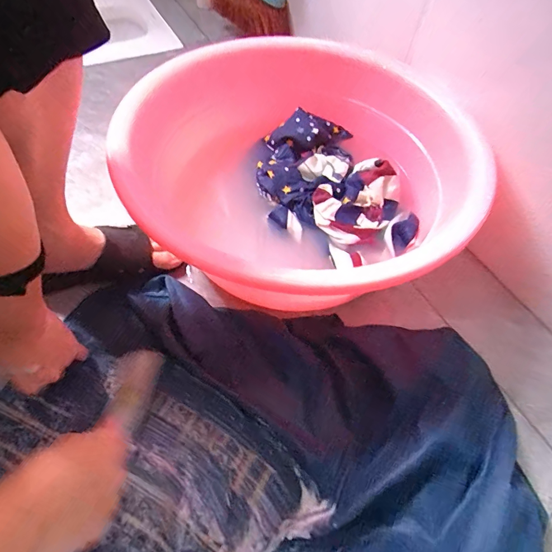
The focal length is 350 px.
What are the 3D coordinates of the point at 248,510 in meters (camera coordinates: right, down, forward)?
(-0.031, 0.263, 0.399)

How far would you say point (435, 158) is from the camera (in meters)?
0.552

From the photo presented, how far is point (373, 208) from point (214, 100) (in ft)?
1.105

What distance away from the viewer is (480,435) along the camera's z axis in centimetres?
39.5

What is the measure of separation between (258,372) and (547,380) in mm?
407

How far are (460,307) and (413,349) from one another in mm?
151

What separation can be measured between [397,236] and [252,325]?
0.254 m

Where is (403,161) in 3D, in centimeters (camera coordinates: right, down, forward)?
(21.4, -19.1, 59.4)

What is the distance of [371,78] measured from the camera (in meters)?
0.586

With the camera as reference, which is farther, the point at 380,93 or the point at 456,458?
the point at 380,93

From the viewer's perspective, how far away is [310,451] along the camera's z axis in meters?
0.427

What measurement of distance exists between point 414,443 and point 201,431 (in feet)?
0.835

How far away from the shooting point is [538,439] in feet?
1.494

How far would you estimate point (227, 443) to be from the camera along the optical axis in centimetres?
43.6

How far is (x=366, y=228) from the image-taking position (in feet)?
1.728

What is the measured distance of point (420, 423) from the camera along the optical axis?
41.8 centimetres

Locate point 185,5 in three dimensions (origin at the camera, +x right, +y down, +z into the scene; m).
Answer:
(-0.276, -0.825, 1.076)

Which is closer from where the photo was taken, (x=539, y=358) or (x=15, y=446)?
(x=15, y=446)

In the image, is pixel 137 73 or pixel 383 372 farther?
pixel 137 73

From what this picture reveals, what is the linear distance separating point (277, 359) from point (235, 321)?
80mm

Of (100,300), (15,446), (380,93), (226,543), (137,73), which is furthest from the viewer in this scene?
(137,73)

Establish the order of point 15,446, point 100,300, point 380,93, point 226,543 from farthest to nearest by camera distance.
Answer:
point 380,93 → point 100,300 → point 15,446 → point 226,543

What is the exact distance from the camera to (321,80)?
601 millimetres
